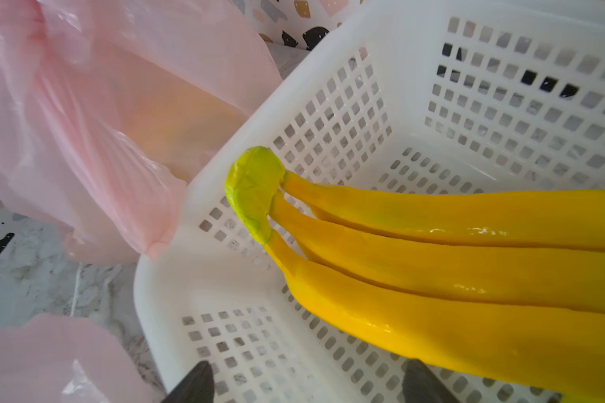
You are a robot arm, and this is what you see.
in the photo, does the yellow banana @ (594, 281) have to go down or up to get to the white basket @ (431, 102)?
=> up
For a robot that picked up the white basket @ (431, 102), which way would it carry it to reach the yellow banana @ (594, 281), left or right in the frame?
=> right
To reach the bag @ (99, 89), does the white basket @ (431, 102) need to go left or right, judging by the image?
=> left
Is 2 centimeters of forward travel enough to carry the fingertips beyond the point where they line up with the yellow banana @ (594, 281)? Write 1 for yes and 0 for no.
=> 0
